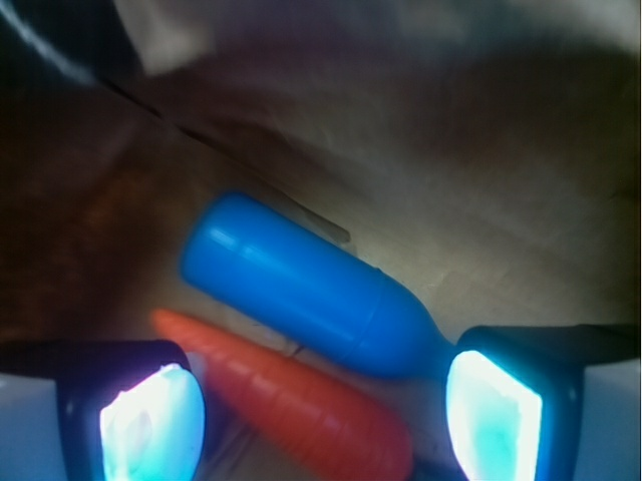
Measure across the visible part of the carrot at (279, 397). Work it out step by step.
Physical size ≈ 2.5 cm
Edge pixels: (260, 431), (299, 362)
Size in the image = √((299 - 260)² + (431 - 362)²) = 79 px
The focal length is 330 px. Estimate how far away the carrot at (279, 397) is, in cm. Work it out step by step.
Depth = focal length · physical size / size in the image = 330 · 2.5 / 79 = 10.4 cm
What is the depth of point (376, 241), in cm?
12.7
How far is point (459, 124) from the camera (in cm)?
9.6
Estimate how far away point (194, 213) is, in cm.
13.4
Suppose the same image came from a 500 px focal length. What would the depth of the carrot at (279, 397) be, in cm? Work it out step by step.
Depth = focal length · physical size / size in the image = 500 · 2.5 / 79 = 15.8 cm
